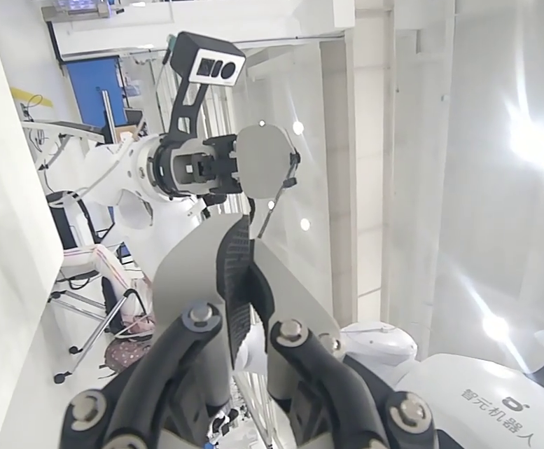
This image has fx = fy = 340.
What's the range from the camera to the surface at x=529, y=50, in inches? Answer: 99.2 in
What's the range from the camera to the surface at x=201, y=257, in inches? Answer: 4.2 in
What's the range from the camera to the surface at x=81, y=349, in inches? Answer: 102.0 in
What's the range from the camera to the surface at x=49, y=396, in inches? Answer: 74.6 in
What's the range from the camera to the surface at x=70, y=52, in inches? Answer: 135.8 in
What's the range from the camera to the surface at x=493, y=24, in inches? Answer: 106.6 in
